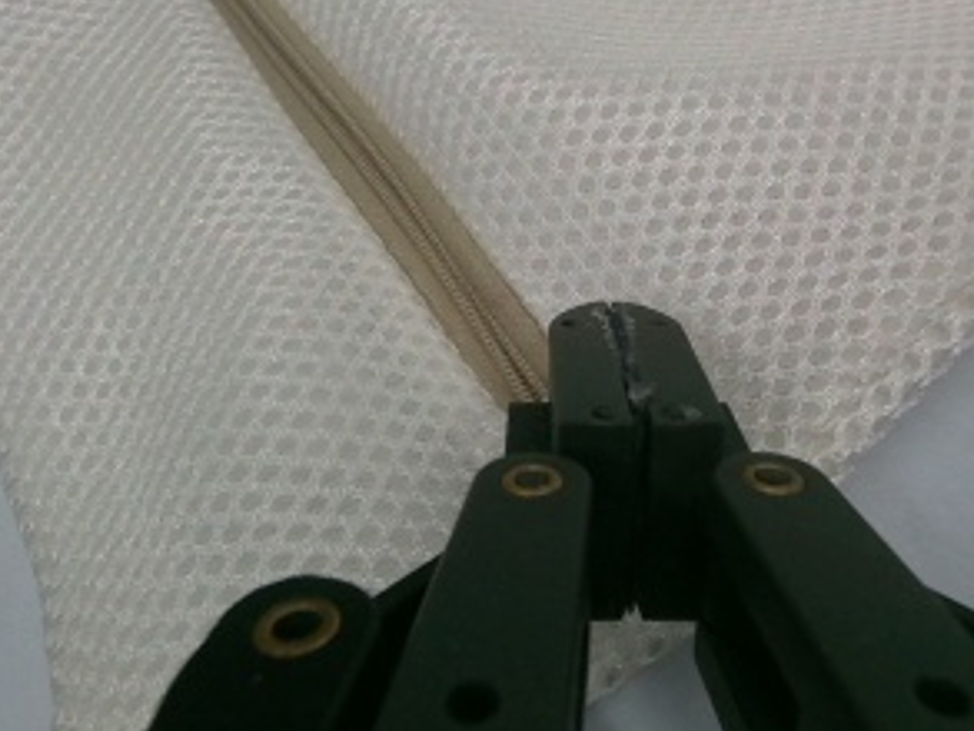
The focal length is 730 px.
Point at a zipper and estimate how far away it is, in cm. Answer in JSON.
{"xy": [364, 161], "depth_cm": 11.8}
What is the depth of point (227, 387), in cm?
9.6
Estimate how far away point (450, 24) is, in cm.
12.6
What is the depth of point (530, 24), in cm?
13.2
